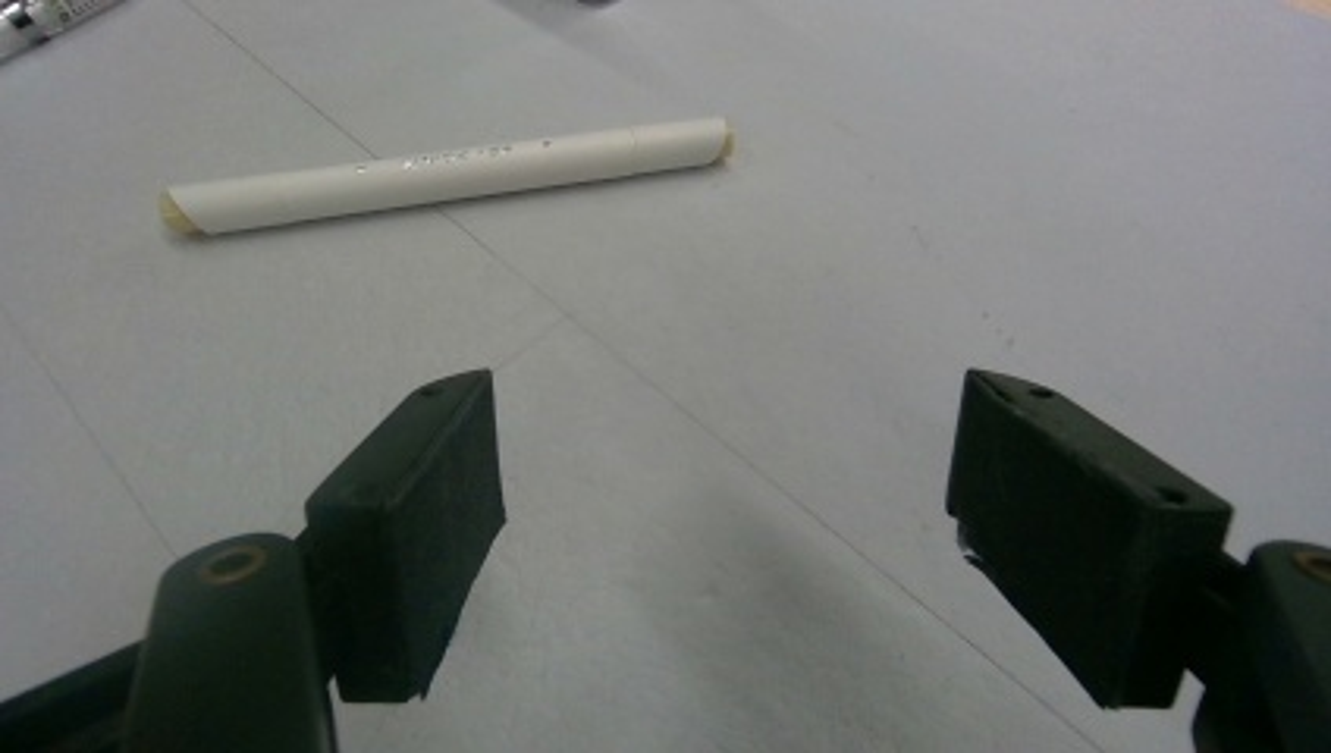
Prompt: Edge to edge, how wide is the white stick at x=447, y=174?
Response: roughly 1.4 centimetres

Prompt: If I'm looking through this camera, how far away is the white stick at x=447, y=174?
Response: roughly 17.7 centimetres

